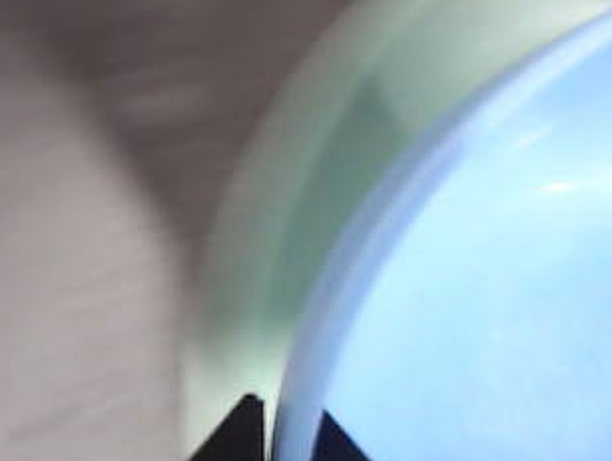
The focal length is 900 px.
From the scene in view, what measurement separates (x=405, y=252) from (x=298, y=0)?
0.209 feet

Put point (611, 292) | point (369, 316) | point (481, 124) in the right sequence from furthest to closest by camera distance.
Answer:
point (611, 292) > point (369, 316) > point (481, 124)

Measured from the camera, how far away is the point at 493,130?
0.445 ft

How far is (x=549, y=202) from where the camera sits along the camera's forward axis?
163 millimetres

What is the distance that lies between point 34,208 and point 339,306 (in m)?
0.086

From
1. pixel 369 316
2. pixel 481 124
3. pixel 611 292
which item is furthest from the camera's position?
pixel 611 292

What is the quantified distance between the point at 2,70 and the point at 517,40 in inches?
4.09

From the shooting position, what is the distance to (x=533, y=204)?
161 millimetres

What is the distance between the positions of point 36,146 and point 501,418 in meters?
0.104

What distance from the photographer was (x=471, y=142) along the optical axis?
0.130 meters

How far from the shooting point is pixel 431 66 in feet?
0.593

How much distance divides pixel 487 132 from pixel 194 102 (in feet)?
0.234

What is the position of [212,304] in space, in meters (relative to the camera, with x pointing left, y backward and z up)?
(0.020, -0.192, -0.016)

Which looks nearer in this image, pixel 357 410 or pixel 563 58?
pixel 563 58

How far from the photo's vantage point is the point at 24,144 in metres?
0.177

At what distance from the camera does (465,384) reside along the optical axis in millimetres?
168

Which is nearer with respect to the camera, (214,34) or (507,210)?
(507,210)

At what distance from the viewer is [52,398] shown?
19.0 centimetres

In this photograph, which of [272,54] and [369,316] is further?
[272,54]

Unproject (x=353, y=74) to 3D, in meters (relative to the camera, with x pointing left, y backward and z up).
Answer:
(-0.009, -0.173, 0.030)

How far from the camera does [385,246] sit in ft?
0.413

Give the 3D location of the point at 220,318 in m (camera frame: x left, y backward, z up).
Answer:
(0.018, -0.187, -0.018)
